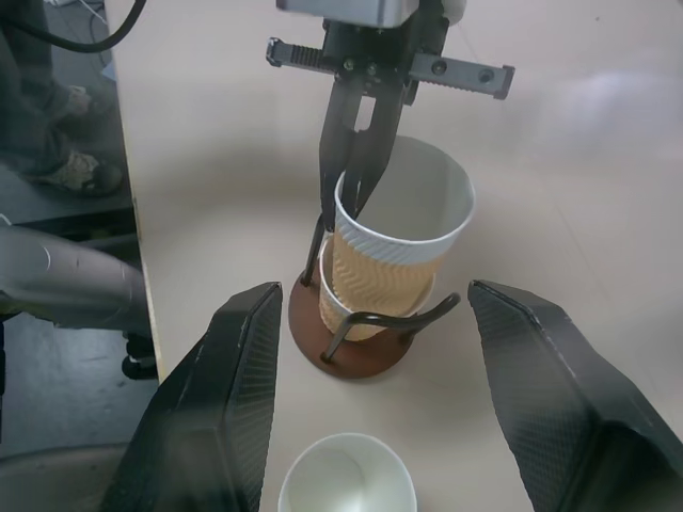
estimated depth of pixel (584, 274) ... 39.8cm
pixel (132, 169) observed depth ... 36.8cm
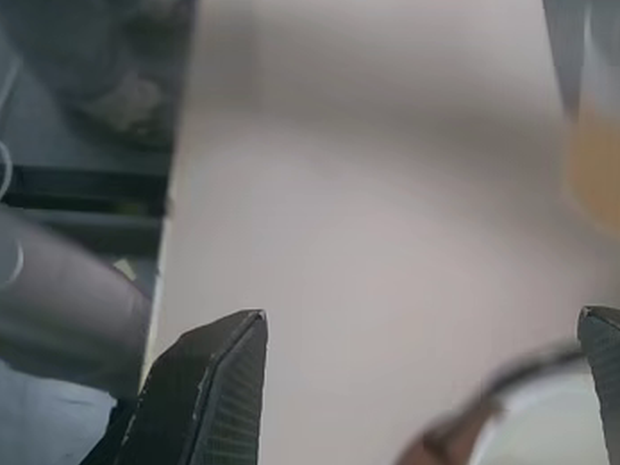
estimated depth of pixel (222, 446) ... 7.4cm
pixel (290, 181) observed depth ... 35.1cm
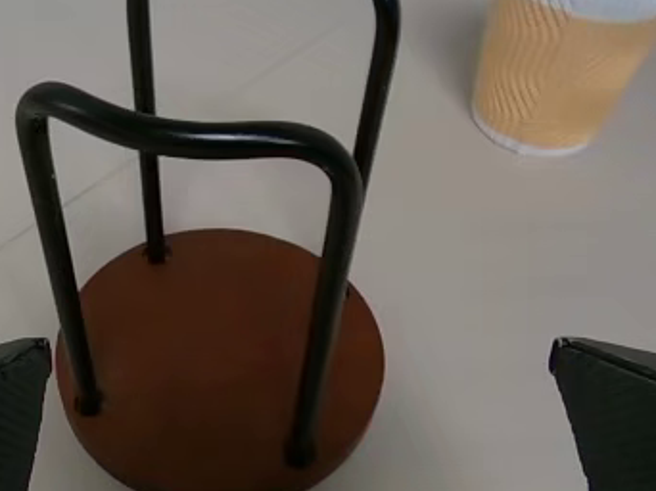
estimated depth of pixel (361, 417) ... 23.0cm
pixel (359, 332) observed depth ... 25.2cm
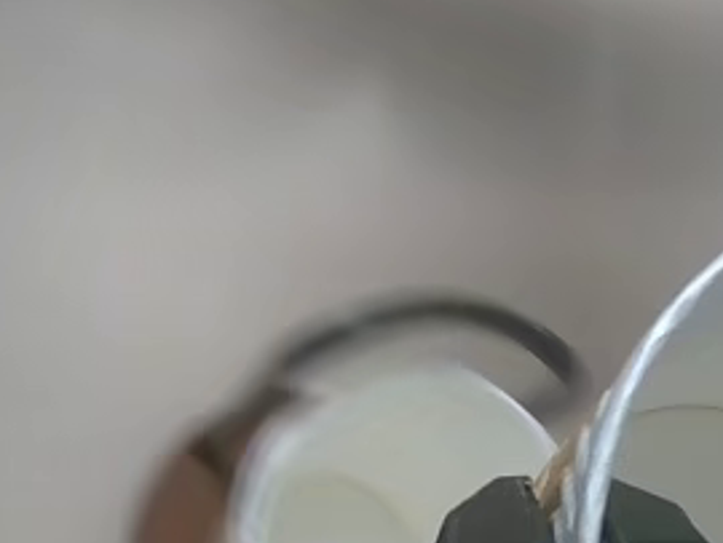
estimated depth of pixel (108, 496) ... 30.1cm
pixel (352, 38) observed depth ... 37.9cm
